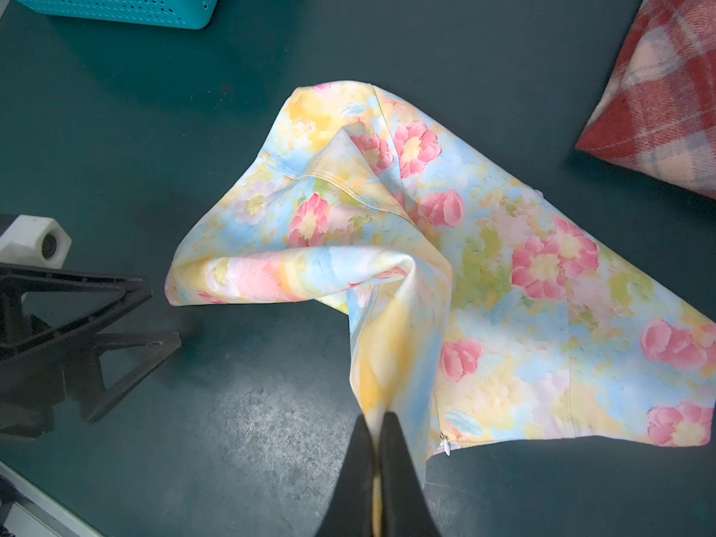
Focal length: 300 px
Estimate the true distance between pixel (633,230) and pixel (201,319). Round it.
approx 40 cm

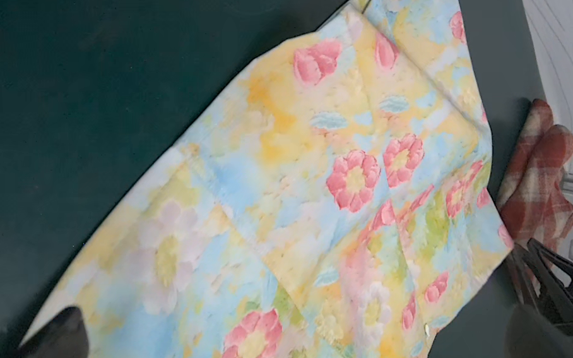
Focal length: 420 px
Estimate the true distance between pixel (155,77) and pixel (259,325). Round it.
approx 16 cm

